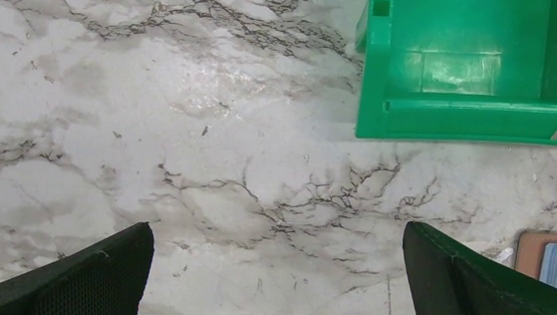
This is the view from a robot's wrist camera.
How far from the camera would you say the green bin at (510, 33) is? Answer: 24.4 centimeters.
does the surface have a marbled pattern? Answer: yes, it does
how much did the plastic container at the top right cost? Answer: can't tell from the photo
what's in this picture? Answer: a white and grey marbled surface with a green plastic bin at the top right, two dark gripper fingers at the bottom, and part of a brownish object with pale and bluish areas at the lower right edge.
